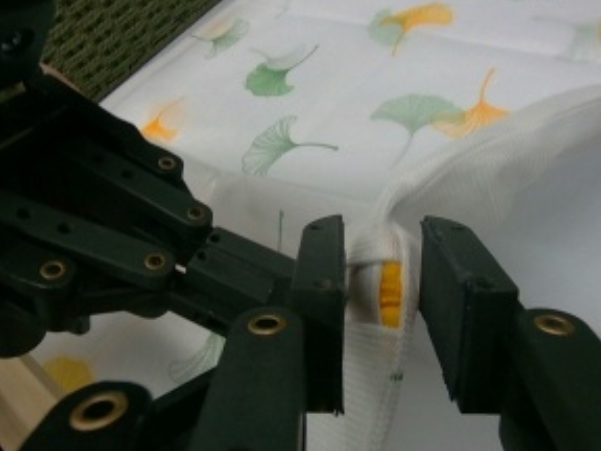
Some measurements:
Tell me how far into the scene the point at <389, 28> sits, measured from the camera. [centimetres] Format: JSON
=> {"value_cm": 33.3}
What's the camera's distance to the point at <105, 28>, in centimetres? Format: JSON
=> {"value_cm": 40.2}
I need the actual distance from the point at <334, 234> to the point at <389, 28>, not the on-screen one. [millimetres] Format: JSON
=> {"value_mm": 285}
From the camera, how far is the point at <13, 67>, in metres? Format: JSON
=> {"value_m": 0.155}
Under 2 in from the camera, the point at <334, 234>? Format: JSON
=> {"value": false}
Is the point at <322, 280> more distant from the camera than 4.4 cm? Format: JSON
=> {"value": true}
